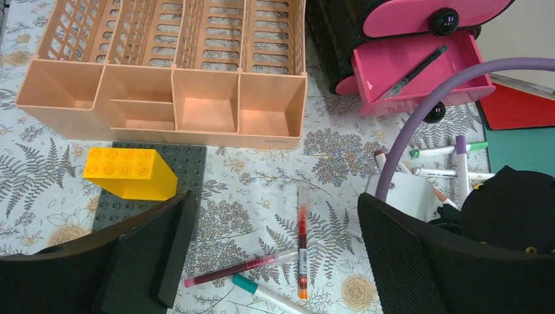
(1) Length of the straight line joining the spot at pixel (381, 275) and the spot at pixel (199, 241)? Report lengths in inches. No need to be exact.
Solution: 11 inches
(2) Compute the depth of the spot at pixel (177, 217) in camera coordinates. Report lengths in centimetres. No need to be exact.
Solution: 12 centimetres
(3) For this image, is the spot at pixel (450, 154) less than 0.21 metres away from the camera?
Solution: No
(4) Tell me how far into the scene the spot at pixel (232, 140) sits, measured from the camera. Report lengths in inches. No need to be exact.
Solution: 15 inches
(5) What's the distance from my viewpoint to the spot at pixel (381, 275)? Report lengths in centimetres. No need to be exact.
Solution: 11 centimetres
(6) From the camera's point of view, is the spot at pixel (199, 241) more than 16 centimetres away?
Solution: Yes
